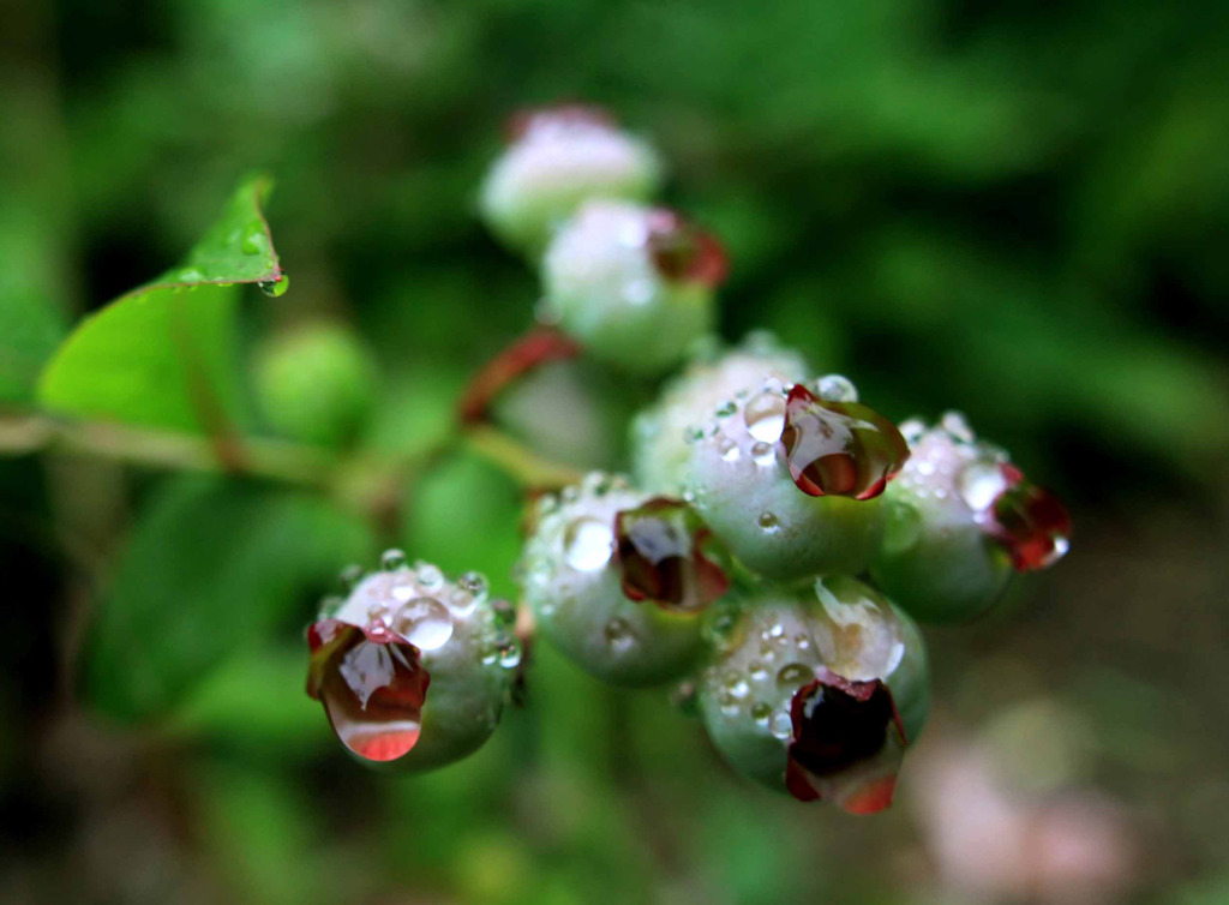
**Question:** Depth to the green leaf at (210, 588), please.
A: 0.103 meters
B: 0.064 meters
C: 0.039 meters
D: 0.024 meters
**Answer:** A

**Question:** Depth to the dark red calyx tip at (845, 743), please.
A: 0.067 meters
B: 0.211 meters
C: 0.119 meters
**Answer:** A

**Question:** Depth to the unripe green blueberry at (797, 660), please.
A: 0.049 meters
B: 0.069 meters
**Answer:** B

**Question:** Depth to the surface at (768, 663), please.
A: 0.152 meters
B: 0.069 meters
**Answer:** B

